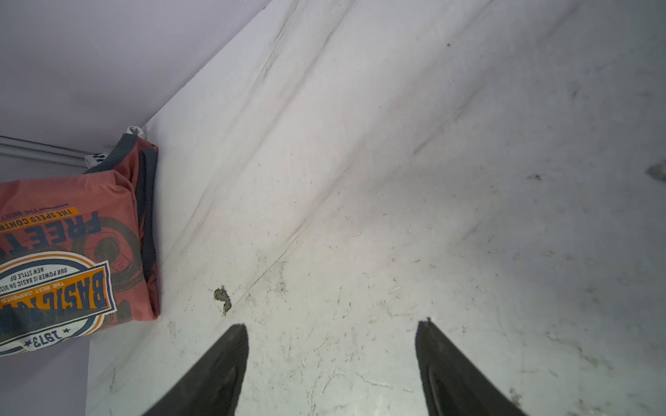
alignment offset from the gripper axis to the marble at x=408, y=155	4.9 centimeters to the right, then 4.8 centimeters up
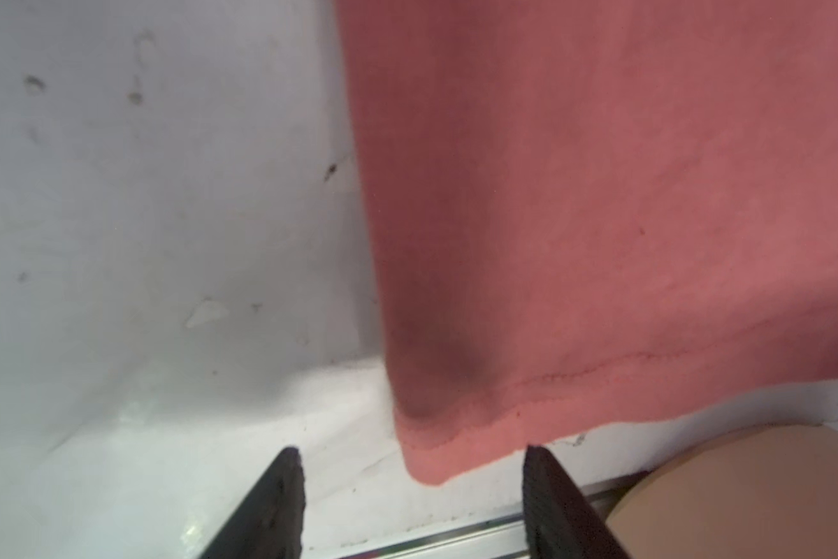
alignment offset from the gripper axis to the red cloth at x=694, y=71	4.8 centimeters to the right, then 7.7 centimeters up
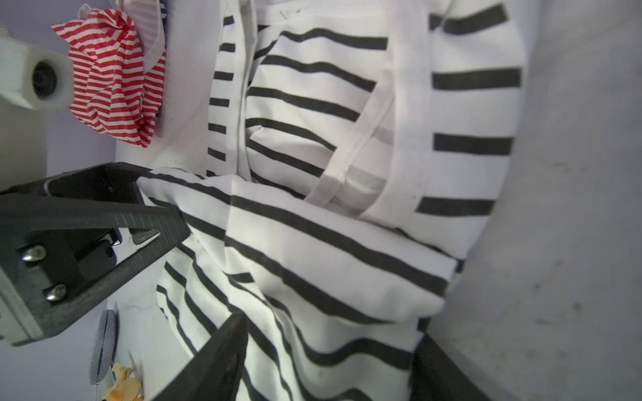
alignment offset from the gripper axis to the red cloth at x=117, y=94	23.3 centimeters to the left, then 7.2 centimeters up
